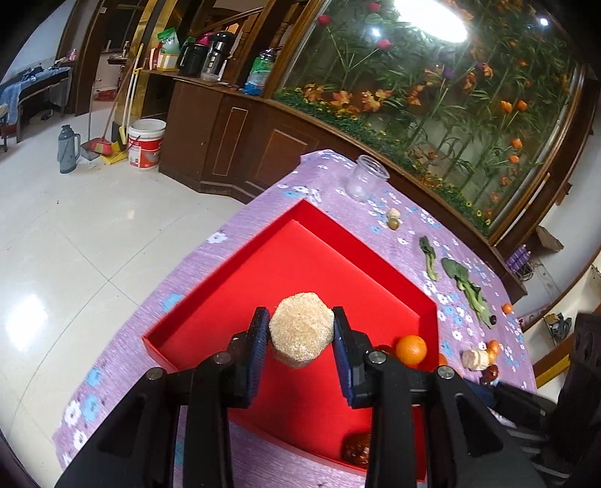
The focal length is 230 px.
(1) whats closer to the camera the spot at pixel x=341, y=291 or the spot at pixel x=156, y=231
Solution: spot at pixel x=341, y=291
(2) whats closer to the camera the spot at pixel x=391, y=222 or the spot at pixel x=275, y=373
Solution: spot at pixel x=275, y=373
(3) whats closer to the camera the spot at pixel x=243, y=443 or the spot at pixel x=420, y=132
Solution: spot at pixel x=243, y=443
(4) Estimate how far the spot at pixel x=156, y=231 lies from the spot at pixel x=275, y=373 in the physical scene. [mm] Number only.
Solution: 1231
